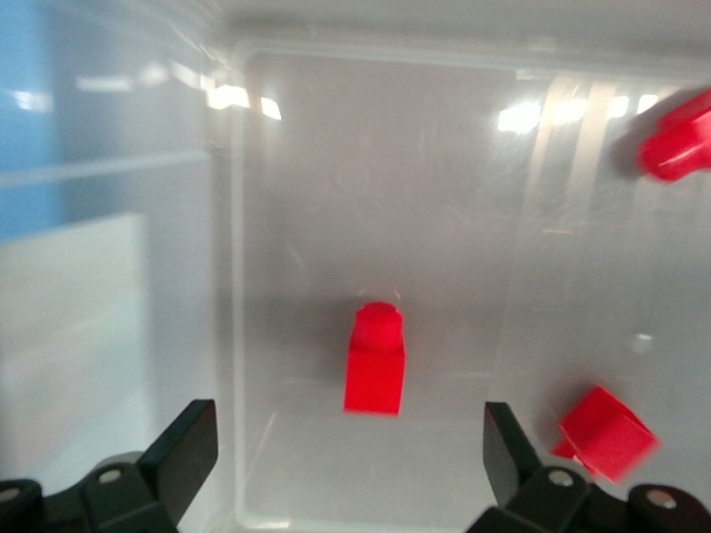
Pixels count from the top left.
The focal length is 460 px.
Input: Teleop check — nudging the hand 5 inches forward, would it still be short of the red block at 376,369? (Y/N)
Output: N
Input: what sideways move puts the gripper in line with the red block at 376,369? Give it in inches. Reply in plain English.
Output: In the left-right direction, the red block at 376,369 is displaced from the claw by 0.4 inches to the right.
